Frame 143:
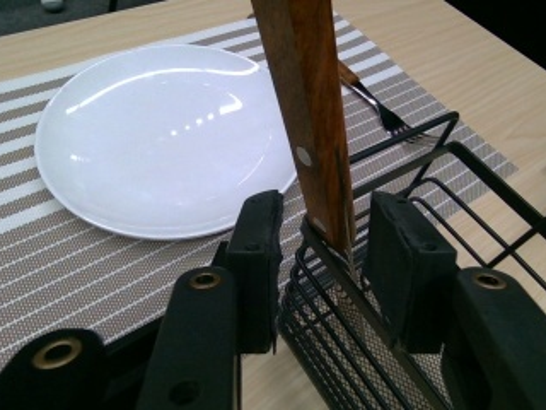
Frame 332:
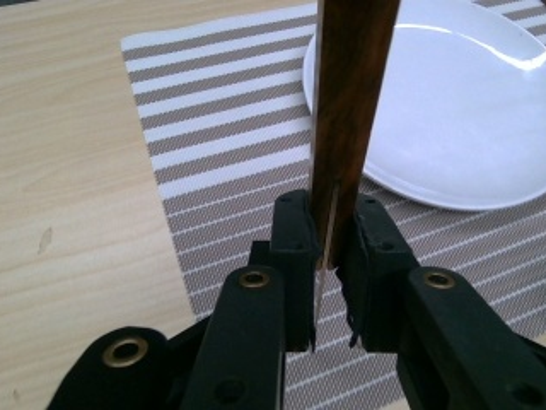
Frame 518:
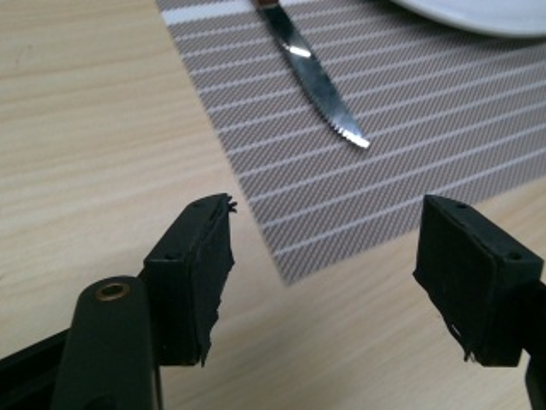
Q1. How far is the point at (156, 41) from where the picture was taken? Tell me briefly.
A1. 7.6 in from the camera.

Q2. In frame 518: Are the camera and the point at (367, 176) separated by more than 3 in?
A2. yes

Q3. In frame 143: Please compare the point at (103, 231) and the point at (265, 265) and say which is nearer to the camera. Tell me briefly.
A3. The point at (265, 265) is in front.

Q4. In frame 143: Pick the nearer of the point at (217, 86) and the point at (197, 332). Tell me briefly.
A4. Looks like the point at (197, 332).

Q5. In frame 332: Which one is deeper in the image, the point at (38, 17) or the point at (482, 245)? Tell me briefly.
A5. The point at (38, 17) sits farther back.

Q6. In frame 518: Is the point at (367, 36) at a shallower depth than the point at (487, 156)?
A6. no

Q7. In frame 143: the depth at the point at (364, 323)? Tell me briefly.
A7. Somewhere near 9.0 in.

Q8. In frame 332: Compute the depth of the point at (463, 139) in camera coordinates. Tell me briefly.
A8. 9.9 in from the camera.

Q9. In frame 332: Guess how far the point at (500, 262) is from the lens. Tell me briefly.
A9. The depth is 8.5 in.

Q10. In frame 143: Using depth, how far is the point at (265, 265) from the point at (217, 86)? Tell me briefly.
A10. Best guess: 11.4 in.

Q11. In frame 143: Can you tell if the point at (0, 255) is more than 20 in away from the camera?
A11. no

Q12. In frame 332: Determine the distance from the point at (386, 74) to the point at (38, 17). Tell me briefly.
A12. About 11.0 in.

